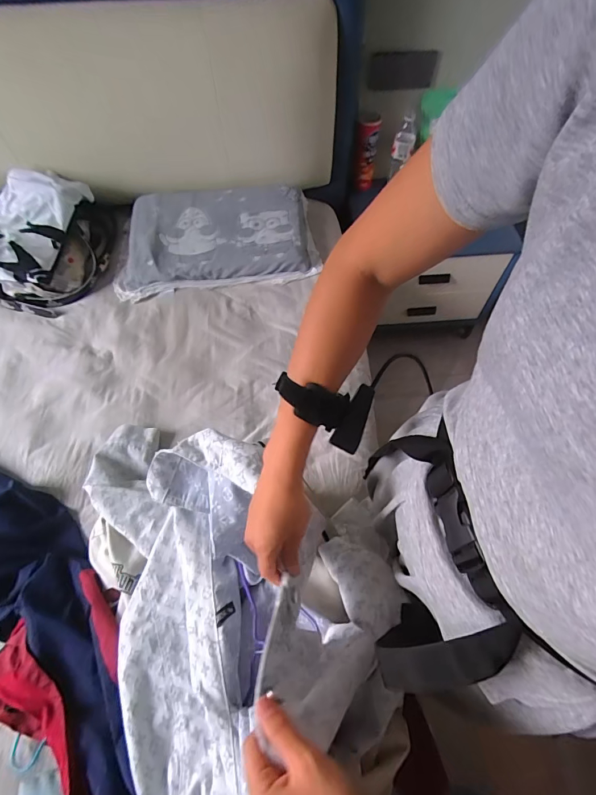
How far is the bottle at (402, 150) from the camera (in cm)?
121.8
